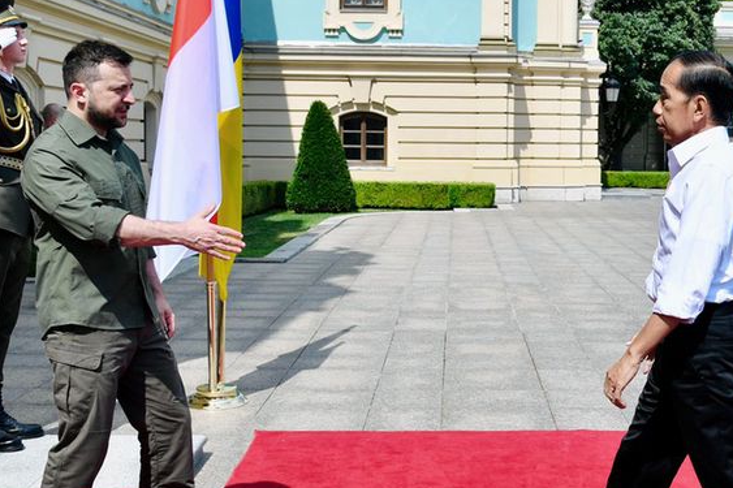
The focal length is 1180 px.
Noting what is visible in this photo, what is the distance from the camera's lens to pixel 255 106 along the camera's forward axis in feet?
102

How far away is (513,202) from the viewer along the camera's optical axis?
1248 inches

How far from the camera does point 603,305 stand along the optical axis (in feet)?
39.2

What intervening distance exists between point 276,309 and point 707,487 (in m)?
8.27

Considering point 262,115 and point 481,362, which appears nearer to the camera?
point 481,362

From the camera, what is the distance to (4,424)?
237 inches

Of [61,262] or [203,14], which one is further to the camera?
[203,14]

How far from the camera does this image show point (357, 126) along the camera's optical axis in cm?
3131

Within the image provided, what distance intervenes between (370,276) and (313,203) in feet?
41.3

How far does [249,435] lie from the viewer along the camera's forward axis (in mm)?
6653

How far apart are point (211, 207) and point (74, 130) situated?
123cm

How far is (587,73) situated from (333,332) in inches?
955

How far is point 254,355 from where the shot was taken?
9173mm

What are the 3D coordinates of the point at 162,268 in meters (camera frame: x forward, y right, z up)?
(4.98, -0.86, -0.10)

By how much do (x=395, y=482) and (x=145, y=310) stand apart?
76.3 inches

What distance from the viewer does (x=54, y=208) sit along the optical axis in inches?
156

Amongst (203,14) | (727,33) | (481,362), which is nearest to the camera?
(203,14)

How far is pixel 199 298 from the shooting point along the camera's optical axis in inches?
489

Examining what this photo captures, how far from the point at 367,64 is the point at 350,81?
623 millimetres

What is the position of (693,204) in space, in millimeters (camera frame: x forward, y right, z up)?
(3462, 965, 115)

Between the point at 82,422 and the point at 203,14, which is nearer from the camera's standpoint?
the point at 82,422

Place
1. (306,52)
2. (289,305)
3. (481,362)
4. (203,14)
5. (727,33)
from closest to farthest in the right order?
(203,14)
(481,362)
(289,305)
(306,52)
(727,33)

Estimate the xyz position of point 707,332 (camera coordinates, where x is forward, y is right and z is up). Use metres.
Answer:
(3.52, 1.03, -0.27)
